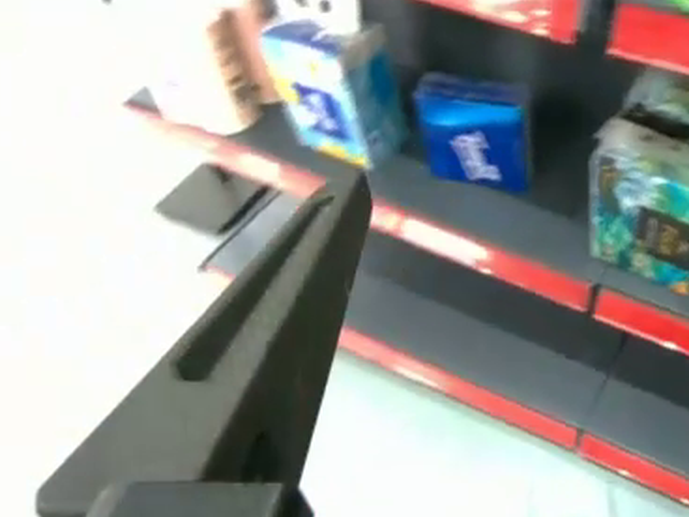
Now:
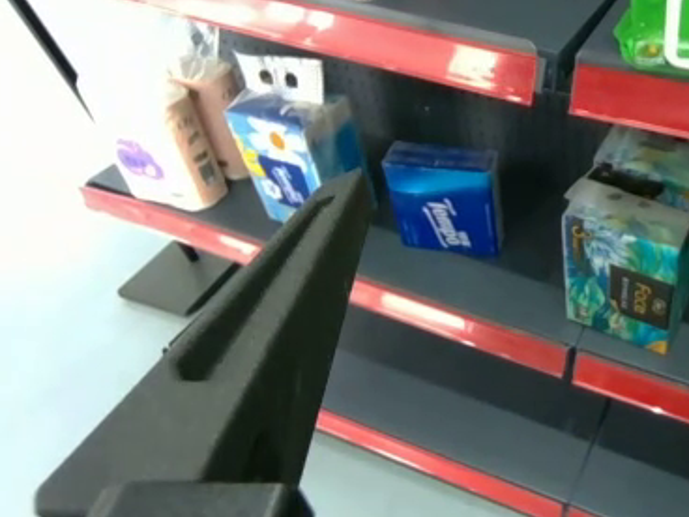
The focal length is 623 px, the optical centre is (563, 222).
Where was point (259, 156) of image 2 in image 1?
[292, 82]
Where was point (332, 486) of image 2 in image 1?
[354, 402]
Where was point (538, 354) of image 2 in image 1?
[561, 289]
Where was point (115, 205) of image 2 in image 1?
[150, 126]
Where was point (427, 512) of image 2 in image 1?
[448, 429]
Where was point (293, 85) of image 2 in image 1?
[327, 11]
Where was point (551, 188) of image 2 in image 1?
[583, 122]
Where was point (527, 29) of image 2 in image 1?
out of view
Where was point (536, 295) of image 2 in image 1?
[562, 231]
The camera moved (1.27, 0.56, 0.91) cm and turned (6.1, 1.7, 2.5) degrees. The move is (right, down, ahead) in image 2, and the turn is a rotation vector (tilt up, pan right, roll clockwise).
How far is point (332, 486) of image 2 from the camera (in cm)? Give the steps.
Match in image 1: (354, 402)
Lens distortion: small
Without the rotation = (354, 402) rotated by (-6.1, -1.7, -2.5) degrees = (335, 489)
Shift in x = 335 − 332 = 3 px, too small to triangulate
Depth ≈ 120.3 cm
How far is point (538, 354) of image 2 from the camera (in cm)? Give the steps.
Match in image 1: (561, 289)
Lens distortion: small
Without the rotation = (561, 289) rotated by (-6.1, -1.7, -2.5) degrees = (547, 358)
Shift in x = 547 − 538 = 9 px, too small to triangulate
Depth ≈ 77.5 cm
